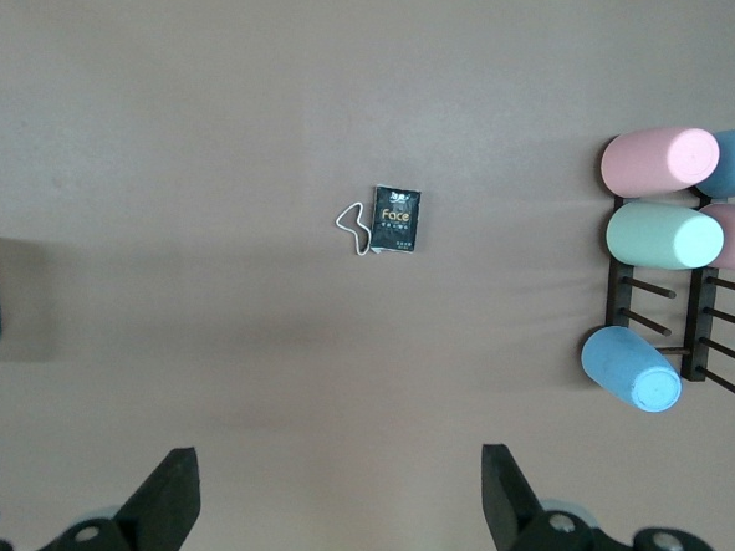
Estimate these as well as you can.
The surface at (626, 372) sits 52 cm from the camera.
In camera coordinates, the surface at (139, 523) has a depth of 11 cm.
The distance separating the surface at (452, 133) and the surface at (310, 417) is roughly 40 cm.
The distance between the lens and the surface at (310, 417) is 64 cm.
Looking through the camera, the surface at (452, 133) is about 57 cm away.
